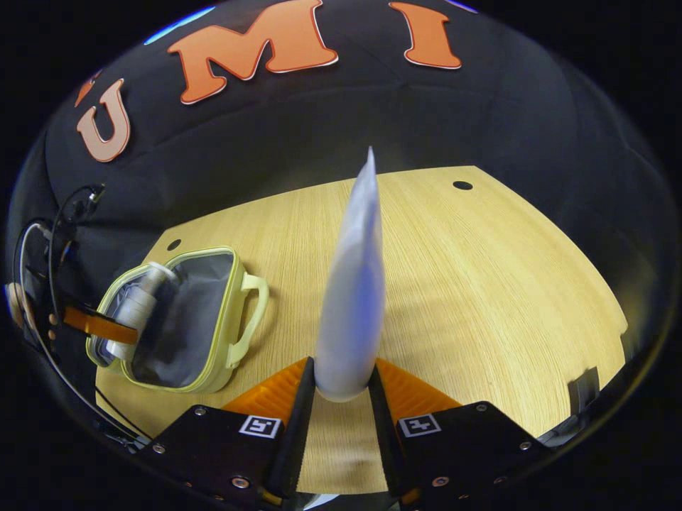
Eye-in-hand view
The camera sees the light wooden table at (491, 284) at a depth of 32.1 cm.
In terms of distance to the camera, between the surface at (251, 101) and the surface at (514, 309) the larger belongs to the surface at (251, 101).
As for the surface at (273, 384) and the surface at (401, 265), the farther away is the surface at (401, 265).
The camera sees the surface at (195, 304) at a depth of 37.2 cm.
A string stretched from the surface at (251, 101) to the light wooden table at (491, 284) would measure 64.6 cm.
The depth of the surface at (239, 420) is 6.0 cm.
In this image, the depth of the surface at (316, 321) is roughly 33.4 cm.
